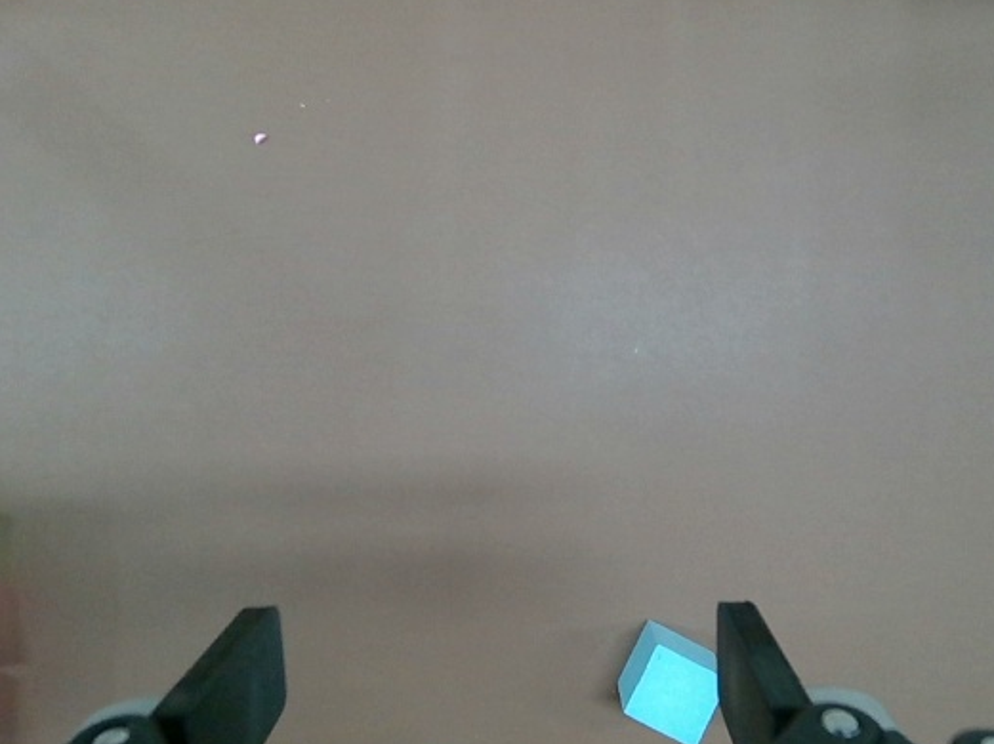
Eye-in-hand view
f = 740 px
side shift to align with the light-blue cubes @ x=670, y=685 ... Right: 10cm
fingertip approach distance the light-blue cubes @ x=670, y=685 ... 36cm
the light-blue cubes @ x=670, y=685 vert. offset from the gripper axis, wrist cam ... Down: 24cm
